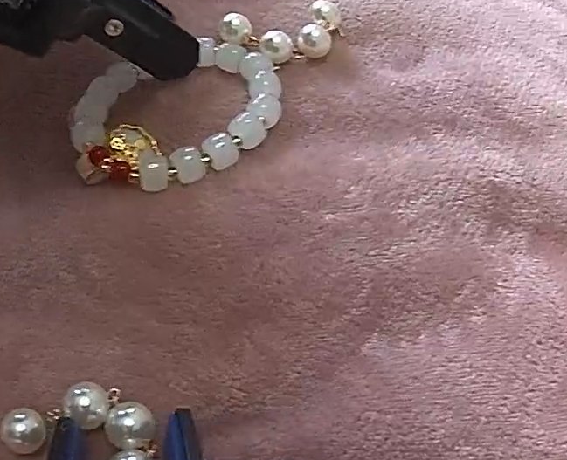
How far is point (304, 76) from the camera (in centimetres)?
17.4

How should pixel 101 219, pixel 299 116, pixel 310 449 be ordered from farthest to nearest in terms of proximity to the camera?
1. pixel 299 116
2. pixel 101 219
3. pixel 310 449

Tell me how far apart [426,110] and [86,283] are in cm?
11.8

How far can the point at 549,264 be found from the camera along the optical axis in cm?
14.5

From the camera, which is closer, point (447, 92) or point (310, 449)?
point (310, 449)

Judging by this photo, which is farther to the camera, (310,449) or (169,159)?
(169,159)

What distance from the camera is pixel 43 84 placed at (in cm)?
16.6

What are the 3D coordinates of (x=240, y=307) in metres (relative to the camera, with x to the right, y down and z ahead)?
(-0.010, 0.019, 0.132)

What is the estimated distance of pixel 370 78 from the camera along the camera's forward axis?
0.175 metres

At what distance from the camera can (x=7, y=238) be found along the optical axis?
138 millimetres

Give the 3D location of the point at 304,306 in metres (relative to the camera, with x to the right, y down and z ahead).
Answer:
(0.005, 0.019, 0.133)

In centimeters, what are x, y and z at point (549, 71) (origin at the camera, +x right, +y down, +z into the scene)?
(10.9, -6.4, 18.9)

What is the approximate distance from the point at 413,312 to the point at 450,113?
7.3 cm

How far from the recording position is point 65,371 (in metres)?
0.120

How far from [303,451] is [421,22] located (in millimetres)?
160

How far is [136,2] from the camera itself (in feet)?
0.468

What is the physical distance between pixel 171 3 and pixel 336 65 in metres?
0.065

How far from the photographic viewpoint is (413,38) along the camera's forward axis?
0.189 metres

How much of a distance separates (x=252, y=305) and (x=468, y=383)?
0.058 meters

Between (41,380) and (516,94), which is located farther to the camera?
(516,94)

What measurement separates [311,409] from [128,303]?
0.053 metres

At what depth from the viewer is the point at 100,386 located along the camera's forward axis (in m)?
0.118

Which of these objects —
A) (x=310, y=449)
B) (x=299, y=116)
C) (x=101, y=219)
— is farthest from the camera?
(x=299, y=116)
